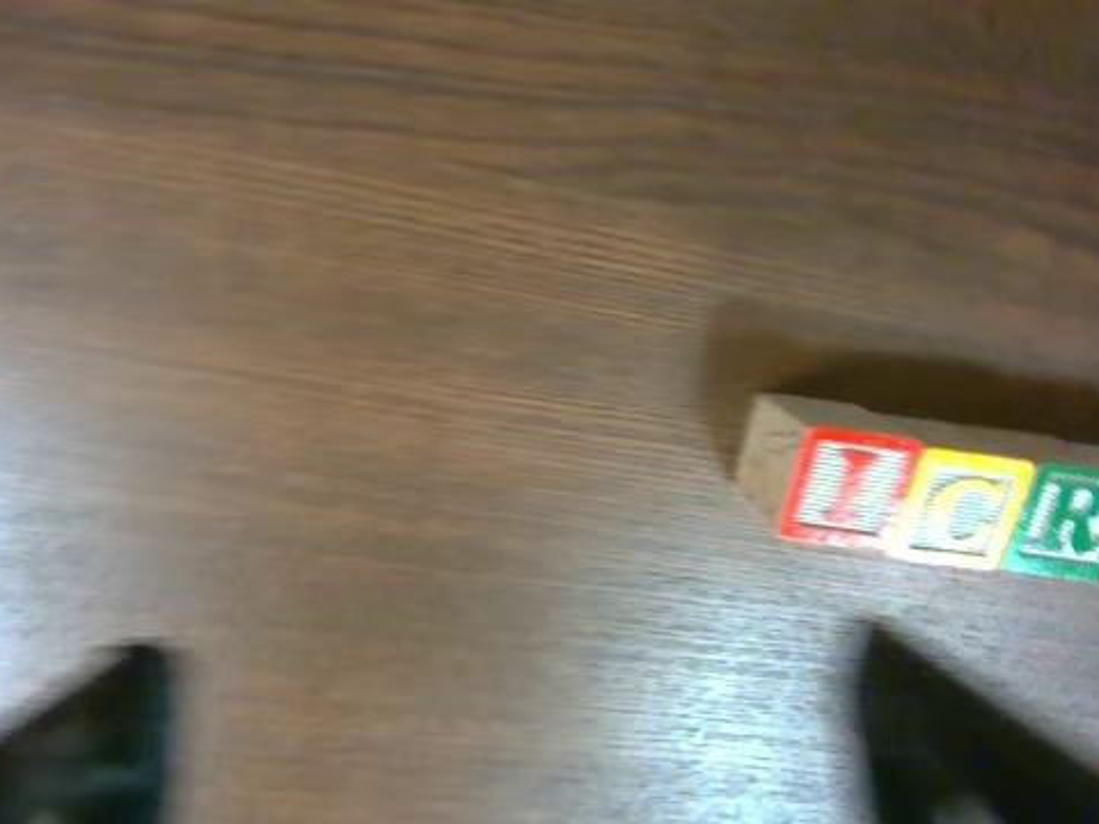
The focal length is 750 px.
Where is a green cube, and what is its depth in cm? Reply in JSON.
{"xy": [1086, 500], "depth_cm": 18.5}
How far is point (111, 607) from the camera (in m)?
0.211
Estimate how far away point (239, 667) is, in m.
0.219
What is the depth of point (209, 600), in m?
0.212
